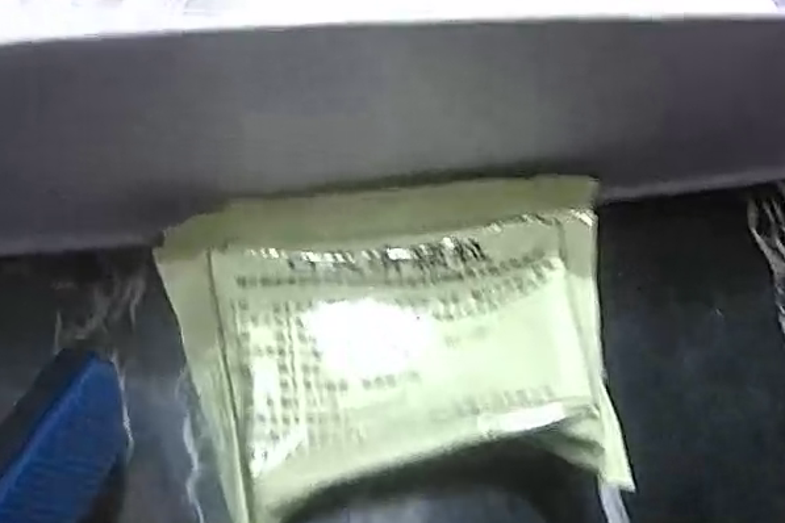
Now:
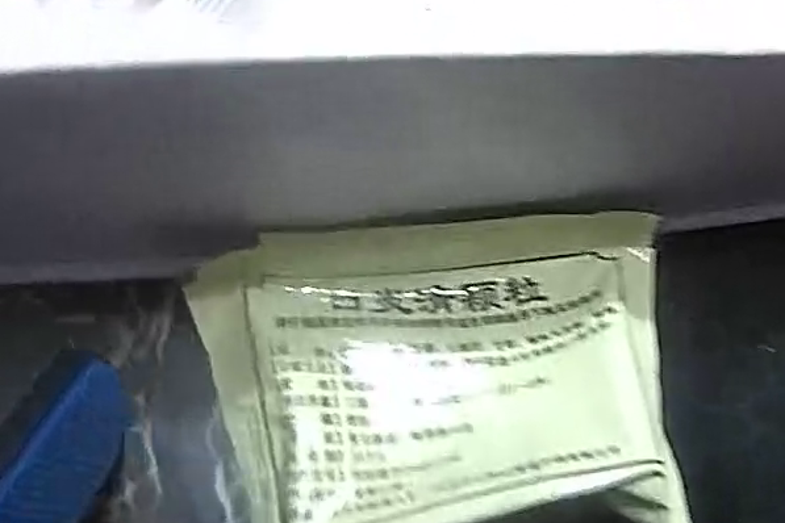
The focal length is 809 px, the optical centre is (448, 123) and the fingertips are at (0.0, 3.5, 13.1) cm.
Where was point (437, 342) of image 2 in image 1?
[386, 298]
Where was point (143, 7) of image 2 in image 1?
out of view
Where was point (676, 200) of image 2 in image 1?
[620, 168]
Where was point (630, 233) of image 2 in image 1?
[572, 197]
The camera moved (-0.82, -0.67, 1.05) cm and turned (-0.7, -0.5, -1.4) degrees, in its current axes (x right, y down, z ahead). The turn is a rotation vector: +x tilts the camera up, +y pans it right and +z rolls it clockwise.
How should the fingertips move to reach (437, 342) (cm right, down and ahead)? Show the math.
In image 1: (386, 298)
Lens distortion: small
With the camera's turn undone = (386, 298) rotated by (0.7, 0.5, 1.4) degrees = (389, 286)
Shift in y = 286 − 342 = -56 px
Pixels from centre = 286 − 123 = 163 px
Depth = (focal length × move down − pixels from centre × move ahead) ÷ shift = (809 × (-0.67) − 163 × 1.05) ÷ (-56) = (-542.03 − 171.15) ÷ (-56) = -713.18 ÷ (-56) = 12.7 cm
Right of the camera = (x − centre x) × depth ÷ focal length = (437 − 448) × 12.7 ÷ 809 = -0.2 cm
Down from the camera = (y − centre y) × depth ÷ focal length = (342 − 123) × 12.7 ÷ 809 = 3.4 cm
From the fingertips = (right, down, depth) − fingertips = (-0.2, 3.4, 12.7) − (0.0, 3.5, 13.1) = (-0.2, -0.1, -0.4) cm
Between the fingers? yes
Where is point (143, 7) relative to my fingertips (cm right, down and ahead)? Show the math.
In image 1: out of view, so can't triangulate
Depth by eye ≈ 13.6 cm
Right of the camera ≈ -5.4 cm
Down from the camera ≈ -2.1 cm
From the fingertips = (right, down, depth) − fingertips = (-5.4, -2.1, 13.6) − (0.0, 3.5, 13.1) = (-5.4, -5.6, 0.5) cm
Between the fingers? no
